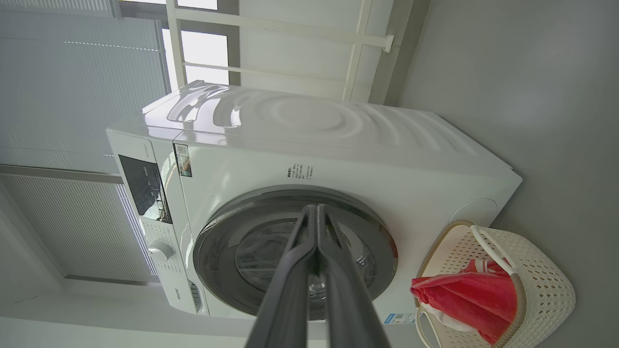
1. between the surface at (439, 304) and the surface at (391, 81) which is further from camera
The surface at (391, 81)
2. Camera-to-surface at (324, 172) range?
0.444 metres
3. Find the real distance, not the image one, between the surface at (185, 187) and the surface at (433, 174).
0.468 metres
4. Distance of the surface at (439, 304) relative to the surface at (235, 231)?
0.432 metres
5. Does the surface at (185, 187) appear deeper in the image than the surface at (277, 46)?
Nope
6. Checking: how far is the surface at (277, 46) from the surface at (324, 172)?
0.926 metres
